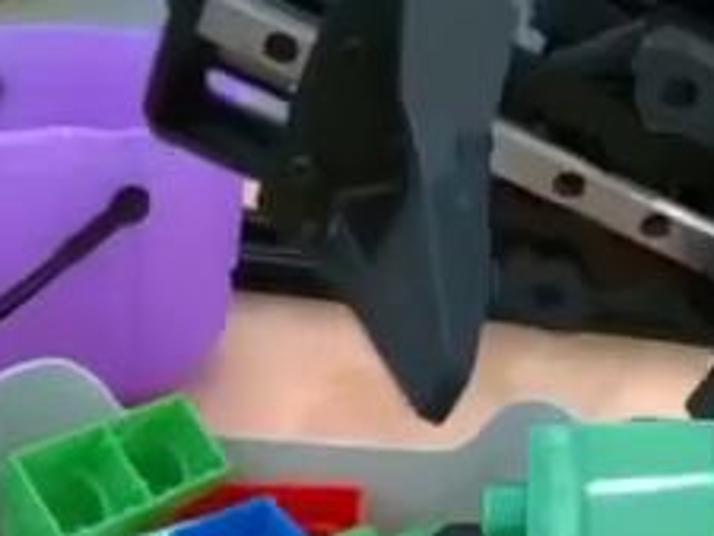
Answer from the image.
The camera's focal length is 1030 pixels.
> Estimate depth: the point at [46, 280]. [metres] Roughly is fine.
0.40
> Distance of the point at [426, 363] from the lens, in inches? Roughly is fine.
5
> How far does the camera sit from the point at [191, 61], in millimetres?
206
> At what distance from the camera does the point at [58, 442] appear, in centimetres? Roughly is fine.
32
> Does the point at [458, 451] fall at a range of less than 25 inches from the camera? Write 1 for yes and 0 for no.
1
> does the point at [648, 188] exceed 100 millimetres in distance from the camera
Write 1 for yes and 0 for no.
1
